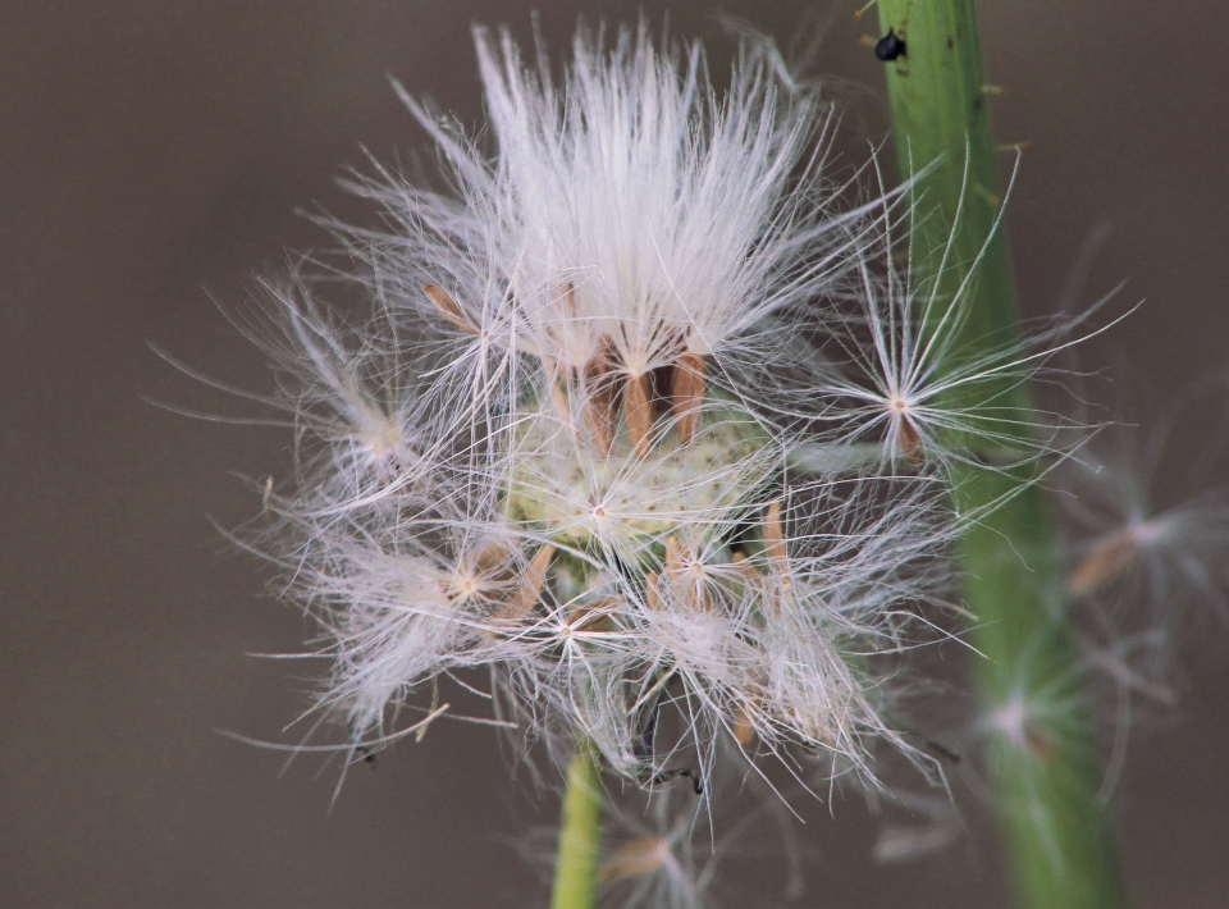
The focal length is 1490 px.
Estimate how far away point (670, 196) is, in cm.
5.2
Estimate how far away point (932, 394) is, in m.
0.05
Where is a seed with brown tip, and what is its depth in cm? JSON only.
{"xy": [639, 411], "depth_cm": 4.9}
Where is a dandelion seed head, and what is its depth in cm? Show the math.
Pixel: (602, 423)
Edges: (576, 39), (659, 858)
Size in pixels = sqrt((659 - 576)^2 + (858 - 39)^2) = 823 px
Actual size: about 2.9 cm
Distance = focal length * actual size / size in pixels = 1490 * 2.9 / 823 = 5.3 cm
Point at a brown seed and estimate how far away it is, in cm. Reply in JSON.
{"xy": [688, 393], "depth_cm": 5.0}
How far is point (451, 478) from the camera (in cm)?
5.4
